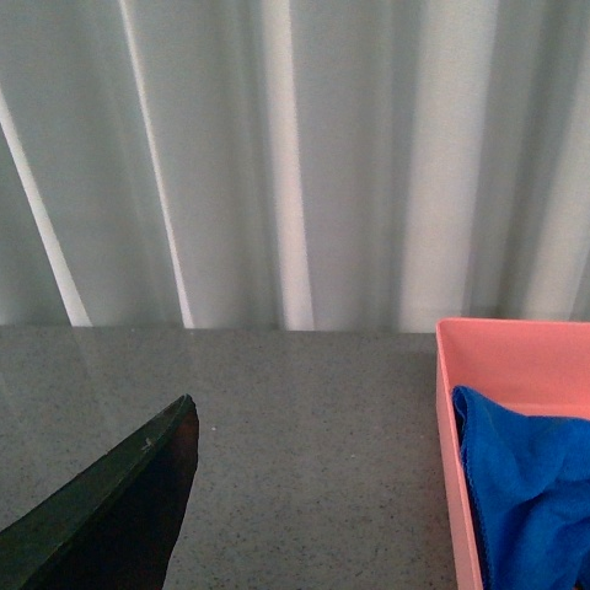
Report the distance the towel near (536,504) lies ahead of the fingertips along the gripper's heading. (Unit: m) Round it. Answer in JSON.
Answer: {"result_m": 0.16}
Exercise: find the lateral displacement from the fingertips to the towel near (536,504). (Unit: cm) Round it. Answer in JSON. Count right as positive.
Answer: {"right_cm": 13}
